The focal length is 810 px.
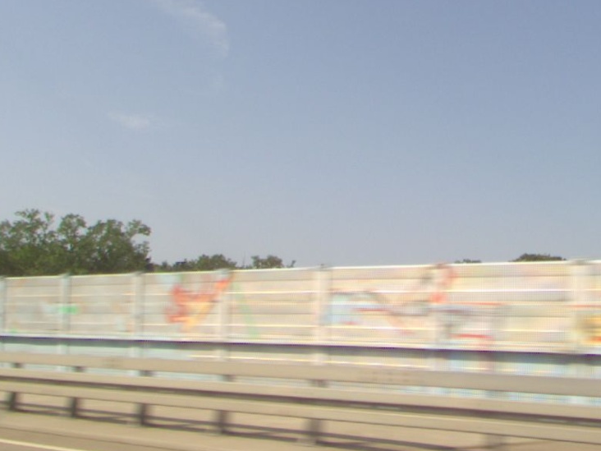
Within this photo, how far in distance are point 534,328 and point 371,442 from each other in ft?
9.28

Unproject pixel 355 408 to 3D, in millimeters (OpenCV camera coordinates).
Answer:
(546, 1742, 7847)

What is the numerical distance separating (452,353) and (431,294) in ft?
2.82

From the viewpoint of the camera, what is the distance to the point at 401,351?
1113 cm

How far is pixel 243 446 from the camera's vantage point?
8.25 m

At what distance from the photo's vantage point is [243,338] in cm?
1300

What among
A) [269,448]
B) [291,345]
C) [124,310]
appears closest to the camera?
[269,448]

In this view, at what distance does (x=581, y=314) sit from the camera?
9.62 metres

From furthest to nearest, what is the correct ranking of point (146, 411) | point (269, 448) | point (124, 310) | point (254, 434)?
point (124, 310) > point (146, 411) > point (254, 434) > point (269, 448)

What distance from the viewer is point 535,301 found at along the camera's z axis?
10.0 meters

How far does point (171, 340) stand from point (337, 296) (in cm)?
342

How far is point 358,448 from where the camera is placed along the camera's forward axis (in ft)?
26.9

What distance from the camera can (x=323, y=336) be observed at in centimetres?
1199

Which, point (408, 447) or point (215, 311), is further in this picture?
point (215, 311)

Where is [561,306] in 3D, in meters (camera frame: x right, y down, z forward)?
(3.28, 0.97, 9.81)

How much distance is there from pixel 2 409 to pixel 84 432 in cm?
261

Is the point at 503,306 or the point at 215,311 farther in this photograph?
the point at 215,311

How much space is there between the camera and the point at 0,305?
16980mm

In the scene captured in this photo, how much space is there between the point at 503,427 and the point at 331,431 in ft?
10.4

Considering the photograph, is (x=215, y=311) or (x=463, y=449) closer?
(x=463, y=449)

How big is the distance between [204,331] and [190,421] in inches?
121

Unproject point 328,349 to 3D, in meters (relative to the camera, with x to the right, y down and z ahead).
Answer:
(0.42, 1.77, 11.92)

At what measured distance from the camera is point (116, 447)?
875 cm
